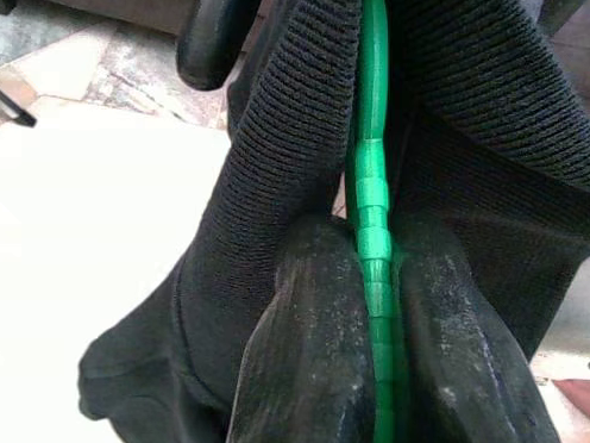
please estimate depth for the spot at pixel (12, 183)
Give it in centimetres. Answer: Along the camera's viewing axis, the spot at pixel (12, 183) is 87.5 cm out.
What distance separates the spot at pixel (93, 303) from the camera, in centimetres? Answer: Measured from the camera, the spot at pixel (93, 303) is 80.7 cm away.
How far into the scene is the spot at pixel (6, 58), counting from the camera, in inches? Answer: From where the picture was taken, the spot at pixel (6, 58) is about 39.0 in away.
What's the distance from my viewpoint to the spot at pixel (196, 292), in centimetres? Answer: From the lens, the spot at pixel (196, 292) is about 12.4 cm away.
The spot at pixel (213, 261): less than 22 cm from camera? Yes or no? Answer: Yes.
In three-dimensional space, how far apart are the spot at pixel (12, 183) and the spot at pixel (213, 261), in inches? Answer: distance from the spot at pixel (12, 183) to the spot at pixel (213, 261) is roughly 35.4 in
